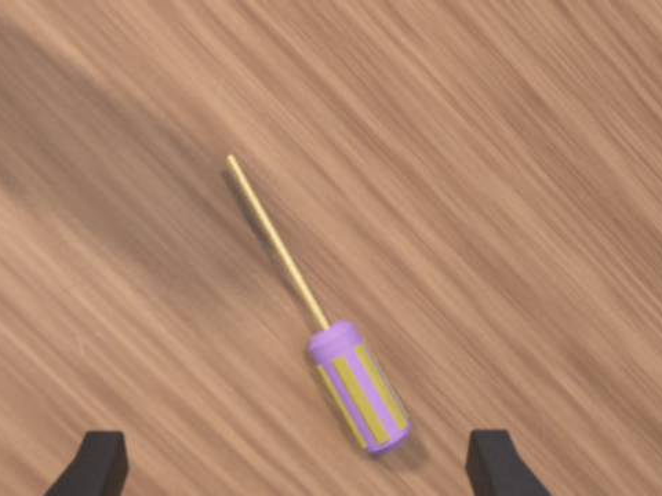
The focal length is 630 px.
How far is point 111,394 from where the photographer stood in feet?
0.700

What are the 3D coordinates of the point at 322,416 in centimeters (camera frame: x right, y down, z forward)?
(-0.4, 6.5, 24.3)

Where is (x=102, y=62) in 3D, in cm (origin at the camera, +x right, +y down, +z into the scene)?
(-8.9, -7.2, 24.1)

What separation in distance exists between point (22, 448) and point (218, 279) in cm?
8.7

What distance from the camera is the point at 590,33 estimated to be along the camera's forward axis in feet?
1.195

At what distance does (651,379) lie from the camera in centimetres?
31.7

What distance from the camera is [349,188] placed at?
0.897ft

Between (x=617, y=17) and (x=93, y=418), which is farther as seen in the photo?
(x=617, y=17)

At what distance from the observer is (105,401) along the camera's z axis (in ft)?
0.696

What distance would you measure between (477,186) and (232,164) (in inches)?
4.91

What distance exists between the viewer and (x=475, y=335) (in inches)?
11.06

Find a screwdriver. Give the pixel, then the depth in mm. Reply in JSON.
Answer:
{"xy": [342, 358], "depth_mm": 230}

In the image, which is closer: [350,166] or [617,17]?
[350,166]

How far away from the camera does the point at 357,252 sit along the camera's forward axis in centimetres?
26.7

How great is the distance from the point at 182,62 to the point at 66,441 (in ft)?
0.497

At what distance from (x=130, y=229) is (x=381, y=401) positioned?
0.369 feet

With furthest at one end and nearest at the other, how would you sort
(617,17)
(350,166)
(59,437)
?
(617,17), (350,166), (59,437)

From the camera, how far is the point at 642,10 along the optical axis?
38.9cm
